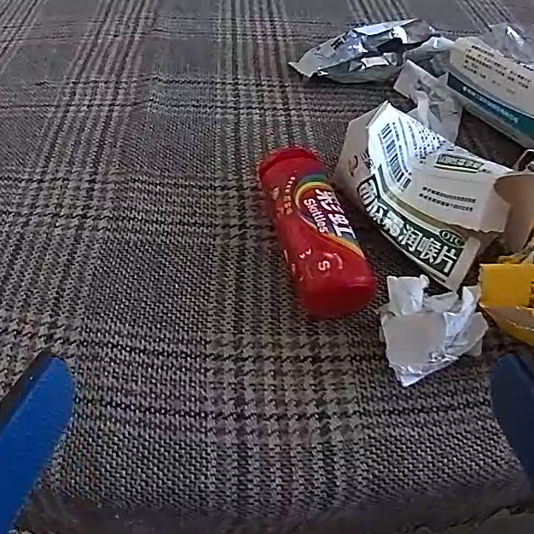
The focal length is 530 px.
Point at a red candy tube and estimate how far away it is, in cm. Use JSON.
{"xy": [316, 231], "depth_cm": 24.0}
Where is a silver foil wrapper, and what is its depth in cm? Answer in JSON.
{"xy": [357, 48], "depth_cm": 35.7}
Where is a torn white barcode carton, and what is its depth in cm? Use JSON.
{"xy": [413, 193], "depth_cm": 27.0}
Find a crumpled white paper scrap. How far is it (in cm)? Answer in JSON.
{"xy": [430, 329], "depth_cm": 19.6}
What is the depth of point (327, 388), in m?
0.21
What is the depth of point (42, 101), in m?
0.35
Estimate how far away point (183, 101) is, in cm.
35.1
